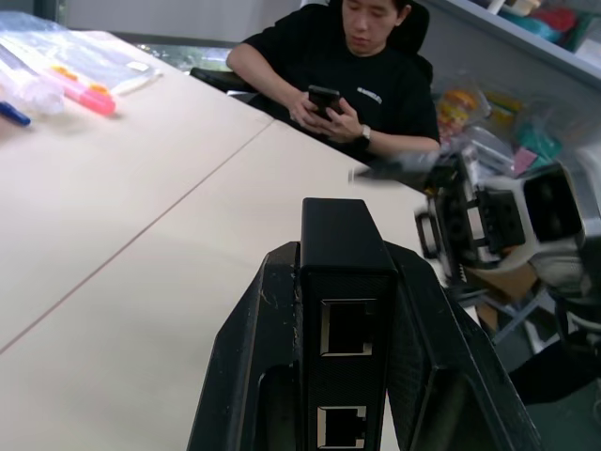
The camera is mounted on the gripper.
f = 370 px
Quick check: how far is the seated person @ x=353, y=75 from the spot at pixel x=224, y=180 in inches? Round it.
Answer: roughly 28in
Depth-wise, the box @ x=345, y=309 or the seated person @ x=353, y=75: which comes first?
Answer: The box sits closer.
How far apart, point to point, are the spot at pixel x=479, y=230 and the box @ x=345, y=309 in inches? Round it.
Answer: Around 6in, point to point.
I need to know which of the spot at pixel x=153, y=256 and the phone @ x=323, y=97 is farther from the camera.
Answer: The phone @ x=323, y=97 is the farther one.
Ranking the spot at pixel x=224, y=180 and the spot at pixel x=479, y=230 by distance from the camera, which comes out farther?
Answer: The spot at pixel x=224, y=180 is farther.
